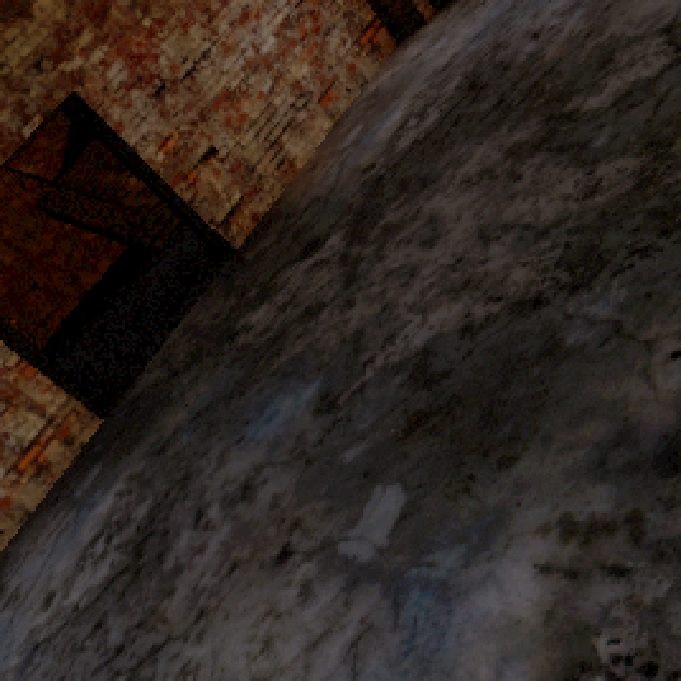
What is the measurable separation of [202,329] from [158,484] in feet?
8.26

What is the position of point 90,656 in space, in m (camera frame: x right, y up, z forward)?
(-1.42, -1.82, 4.44)

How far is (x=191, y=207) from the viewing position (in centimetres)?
910

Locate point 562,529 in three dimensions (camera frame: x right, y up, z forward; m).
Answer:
(0.71, -0.62, 2.51)

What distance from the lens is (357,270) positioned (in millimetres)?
5814

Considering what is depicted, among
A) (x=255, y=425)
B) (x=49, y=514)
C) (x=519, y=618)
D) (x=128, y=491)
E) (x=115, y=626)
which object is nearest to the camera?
(x=519, y=618)

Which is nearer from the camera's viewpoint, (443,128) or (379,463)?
(379,463)

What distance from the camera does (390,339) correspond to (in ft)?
15.0

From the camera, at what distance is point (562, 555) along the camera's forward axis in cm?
243

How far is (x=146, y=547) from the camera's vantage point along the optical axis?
501 cm

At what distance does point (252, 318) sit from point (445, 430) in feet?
12.1

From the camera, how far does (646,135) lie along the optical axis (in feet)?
13.4

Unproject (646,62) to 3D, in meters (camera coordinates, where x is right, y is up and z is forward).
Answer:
(1.69, 1.48, 4.71)

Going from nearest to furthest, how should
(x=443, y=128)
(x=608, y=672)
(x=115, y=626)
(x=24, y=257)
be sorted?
(x=608, y=672) < (x=115, y=626) < (x=443, y=128) < (x=24, y=257)

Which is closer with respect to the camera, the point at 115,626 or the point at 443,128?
the point at 115,626

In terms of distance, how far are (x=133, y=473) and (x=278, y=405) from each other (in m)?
1.83

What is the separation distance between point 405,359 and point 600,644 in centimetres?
229

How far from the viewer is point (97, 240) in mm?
17683

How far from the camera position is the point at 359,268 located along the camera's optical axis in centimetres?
581

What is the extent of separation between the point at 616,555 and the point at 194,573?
2598 mm

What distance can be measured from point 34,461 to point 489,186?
521 centimetres

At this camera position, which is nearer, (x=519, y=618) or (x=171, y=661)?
(x=519, y=618)

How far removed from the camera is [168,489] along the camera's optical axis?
546cm
